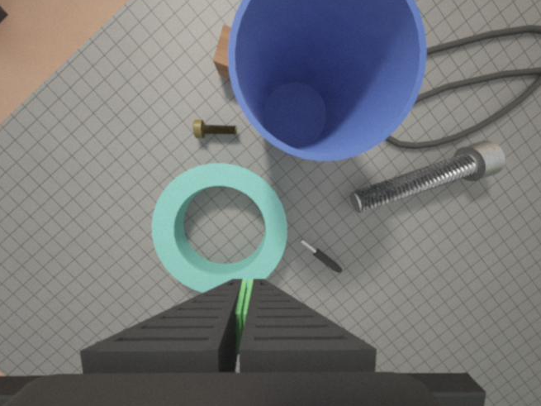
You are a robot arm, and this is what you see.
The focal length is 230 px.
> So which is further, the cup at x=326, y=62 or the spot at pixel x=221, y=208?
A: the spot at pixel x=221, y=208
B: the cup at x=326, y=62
A
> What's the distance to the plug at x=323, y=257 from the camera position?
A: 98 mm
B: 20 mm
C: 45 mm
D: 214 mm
D
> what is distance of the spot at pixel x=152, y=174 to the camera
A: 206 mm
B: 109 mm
A
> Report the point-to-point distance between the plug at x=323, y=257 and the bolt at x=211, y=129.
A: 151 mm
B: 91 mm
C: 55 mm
A
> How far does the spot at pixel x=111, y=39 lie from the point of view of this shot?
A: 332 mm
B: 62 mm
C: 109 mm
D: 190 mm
D
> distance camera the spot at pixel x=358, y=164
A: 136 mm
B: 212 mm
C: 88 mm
B
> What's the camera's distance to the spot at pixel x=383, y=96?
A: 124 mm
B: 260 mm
A
